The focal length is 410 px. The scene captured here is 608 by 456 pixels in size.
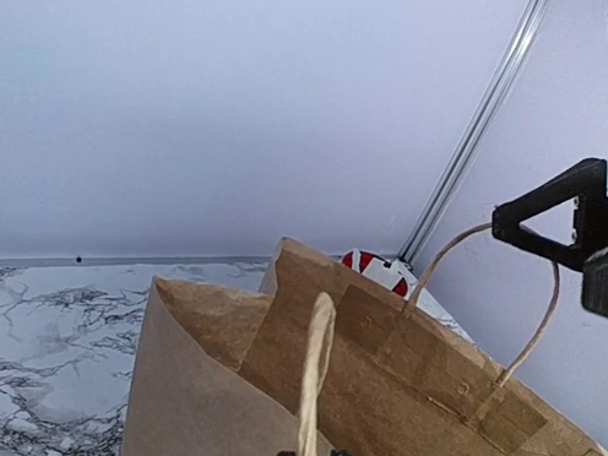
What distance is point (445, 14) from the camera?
0.671 m

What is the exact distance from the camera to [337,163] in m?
0.767

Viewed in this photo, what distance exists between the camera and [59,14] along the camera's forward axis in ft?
1.342

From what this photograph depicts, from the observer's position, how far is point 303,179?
752 millimetres

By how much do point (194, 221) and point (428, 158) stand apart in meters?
0.516

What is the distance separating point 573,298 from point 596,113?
0.367 m

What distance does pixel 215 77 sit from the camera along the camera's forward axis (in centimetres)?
56.5

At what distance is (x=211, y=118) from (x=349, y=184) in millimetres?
325

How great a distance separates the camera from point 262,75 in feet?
1.961

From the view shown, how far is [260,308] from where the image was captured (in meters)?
0.226

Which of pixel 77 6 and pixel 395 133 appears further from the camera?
pixel 395 133

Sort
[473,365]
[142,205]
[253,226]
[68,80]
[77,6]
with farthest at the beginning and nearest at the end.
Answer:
[253,226] → [142,205] → [68,80] → [77,6] → [473,365]

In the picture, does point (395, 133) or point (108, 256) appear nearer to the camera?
point (108, 256)

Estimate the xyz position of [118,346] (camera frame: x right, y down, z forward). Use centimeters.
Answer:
(-24.4, 15.2, 48.9)

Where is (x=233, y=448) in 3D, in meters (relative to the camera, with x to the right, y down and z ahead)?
(-0.031, 0.095, 0.160)

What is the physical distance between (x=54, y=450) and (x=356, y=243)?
0.733m

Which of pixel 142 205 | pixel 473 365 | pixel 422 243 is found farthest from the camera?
pixel 422 243

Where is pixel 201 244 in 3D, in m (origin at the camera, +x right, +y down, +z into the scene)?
(-0.183, 0.029, 0.727)

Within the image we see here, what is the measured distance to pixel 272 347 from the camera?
0.241 metres

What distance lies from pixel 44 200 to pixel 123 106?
18.5cm

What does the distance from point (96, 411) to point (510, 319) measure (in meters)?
0.793

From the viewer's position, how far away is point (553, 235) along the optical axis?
28.74 inches
